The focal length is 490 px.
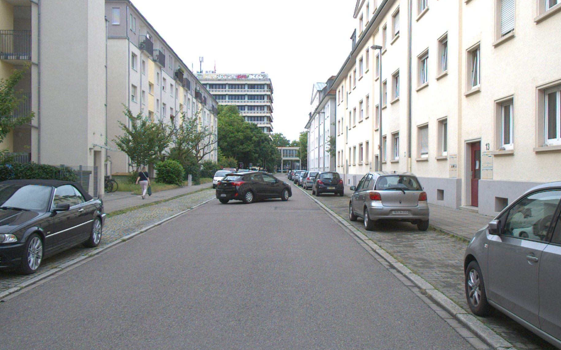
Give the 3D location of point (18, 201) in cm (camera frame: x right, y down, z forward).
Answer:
(-497, 49, 947)

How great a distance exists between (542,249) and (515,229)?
752 mm

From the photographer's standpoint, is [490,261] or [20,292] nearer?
[490,261]

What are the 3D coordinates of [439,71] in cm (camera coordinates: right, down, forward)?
(640, -398, 1976)

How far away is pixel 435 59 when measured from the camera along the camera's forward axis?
20168mm

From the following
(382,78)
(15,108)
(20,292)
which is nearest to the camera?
(20,292)

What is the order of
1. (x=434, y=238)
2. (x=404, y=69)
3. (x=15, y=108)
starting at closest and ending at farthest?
(x=434, y=238) → (x=15, y=108) → (x=404, y=69)

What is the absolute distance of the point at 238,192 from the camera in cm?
2242

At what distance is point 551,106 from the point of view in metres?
12.1

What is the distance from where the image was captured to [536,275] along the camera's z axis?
4.06 metres

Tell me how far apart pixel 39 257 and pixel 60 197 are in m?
1.68

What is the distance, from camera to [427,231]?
12808 mm

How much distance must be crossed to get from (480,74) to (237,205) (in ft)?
36.3

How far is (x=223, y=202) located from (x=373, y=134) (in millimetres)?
13294

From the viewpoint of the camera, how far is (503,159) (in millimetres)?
14040

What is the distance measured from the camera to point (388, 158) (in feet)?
91.0

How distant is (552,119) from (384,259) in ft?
21.3

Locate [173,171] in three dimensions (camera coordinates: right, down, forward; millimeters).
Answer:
(-8359, -224, 38955)

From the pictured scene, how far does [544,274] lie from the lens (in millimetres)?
3939

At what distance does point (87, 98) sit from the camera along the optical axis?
2326cm

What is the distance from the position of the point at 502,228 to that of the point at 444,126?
1598 centimetres

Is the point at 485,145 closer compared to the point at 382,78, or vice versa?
the point at 485,145

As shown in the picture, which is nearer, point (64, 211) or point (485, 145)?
point (64, 211)
